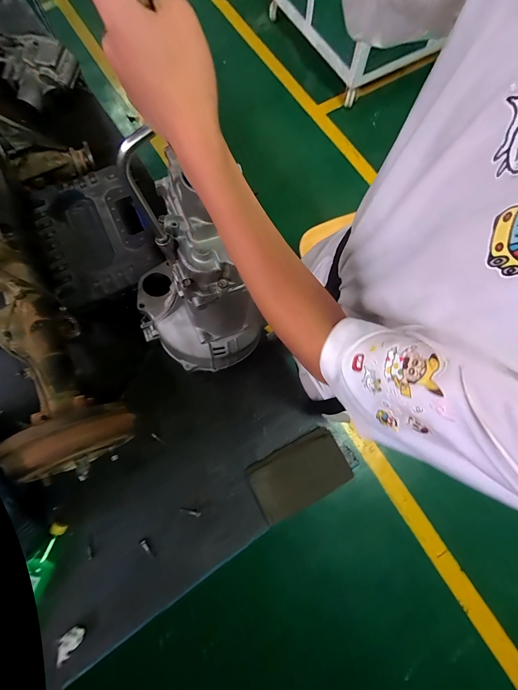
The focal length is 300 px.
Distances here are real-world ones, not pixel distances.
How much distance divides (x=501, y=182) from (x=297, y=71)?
2.25 m

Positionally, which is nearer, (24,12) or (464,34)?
(464,34)

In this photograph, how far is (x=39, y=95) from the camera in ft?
2.98

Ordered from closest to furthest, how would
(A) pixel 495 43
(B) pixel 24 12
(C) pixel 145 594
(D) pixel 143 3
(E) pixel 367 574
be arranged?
1. (A) pixel 495 43
2. (D) pixel 143 3
3. (C) pixel 145 594
4. (B) pixel 24 12
5. (E) pixel 367 574

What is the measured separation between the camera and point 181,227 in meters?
0.42

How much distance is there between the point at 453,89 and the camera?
0.685 feet

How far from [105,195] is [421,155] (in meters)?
0.82

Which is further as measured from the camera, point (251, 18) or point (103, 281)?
point (251, 18)

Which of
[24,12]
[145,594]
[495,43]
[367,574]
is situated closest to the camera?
[495,43]

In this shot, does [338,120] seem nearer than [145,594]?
No

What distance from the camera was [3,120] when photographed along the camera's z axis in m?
0.73

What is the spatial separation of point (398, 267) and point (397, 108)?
219.1 cm

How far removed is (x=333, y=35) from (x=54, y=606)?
8.722 ft

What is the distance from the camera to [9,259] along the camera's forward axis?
2.150ft

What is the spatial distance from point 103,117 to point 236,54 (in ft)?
3.61

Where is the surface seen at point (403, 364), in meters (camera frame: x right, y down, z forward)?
(0.107, 0.015, 0.220)

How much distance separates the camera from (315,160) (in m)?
1.96

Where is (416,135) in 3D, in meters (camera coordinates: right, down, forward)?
(0.129, -0.171, 0.242)

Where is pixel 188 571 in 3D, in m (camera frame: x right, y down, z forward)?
(-0.152, 0.486, 0.638)

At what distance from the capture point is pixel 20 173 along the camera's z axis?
763 mm

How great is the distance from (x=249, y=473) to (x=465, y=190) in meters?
0.64

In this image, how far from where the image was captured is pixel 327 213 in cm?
205.0

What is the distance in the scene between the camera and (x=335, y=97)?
1820 millimetres
